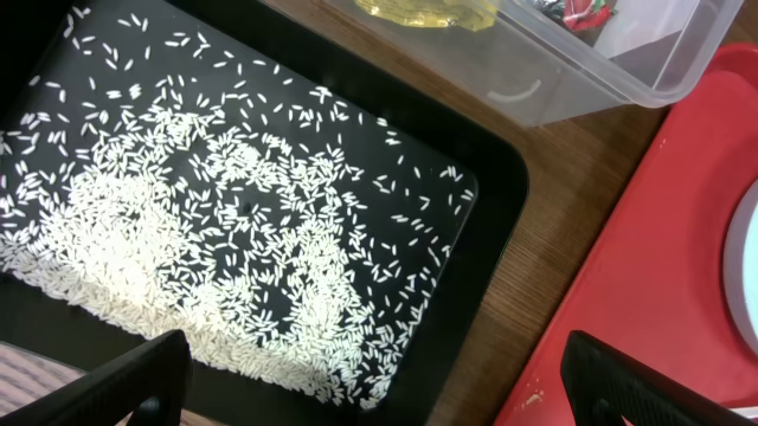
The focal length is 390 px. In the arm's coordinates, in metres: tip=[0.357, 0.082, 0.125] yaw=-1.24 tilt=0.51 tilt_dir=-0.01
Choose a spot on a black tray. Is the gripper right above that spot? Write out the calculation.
Black tray: pixel (49, 327)
Spot straight below the gripper: (335, 277)
Error right in the picture ~ -0.137 m
Error up in the picture ~ -0.020 m
Picture right, in the arm's axes = (cos(yaw), sin(yaw)) = (cos(-1.24), sin(-1.24)) = (0.325, -0.946)
Picture up, in the arm's axes = (-sin(yaw), cos(yaw)) = (0.946, 0.325)
Move = error right * picture right + error up * picture up = -0.137 * (0.325, -0.946) + (-0.020) * (0.946, 0.325) = (-0.063, 0.123) m
Target = tip + move = (0.357, 0.082) + (-0.063, 0.123) = (0.294, 0.205) m
Distance to move = sqrt((-0.063)**2 + 0.123**2) = 0.138 m
Lined up (within 0.02 m)? 0.138 >= 0.02, so no
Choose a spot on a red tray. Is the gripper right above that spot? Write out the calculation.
Red tray: pixel (646, 302)
Spot straight below the gripper: (335, 277)
Error right in the picture ~ 0.218 m
Error up in the picture ~ -0.022 m
Picture right, in the arm's axes = (cos(yaw), sin(yaw)) = (cos(-1.24), sin(-1.24)) = (0.325, -0.946)
Picture up, in the arm's axes = (-sin(yaw), cos(yaw)) = (0.946, 0.325)
Move = error right * picture right + error up * picture up = 0.218 * (0.325, -0.946) + (-0.022) * (0.946, 0.325) = (0.050, -0.213) m
Target = tip + move = (0.357, 0.082) + (0.050, -0.213) = (0.407, -0.131) m
Distance to move = sqrt(0.050**2 + (-0.213)**2) = 0.219 m
Lined up (within 0.02 m)? 0.219 >= 0.02, so no
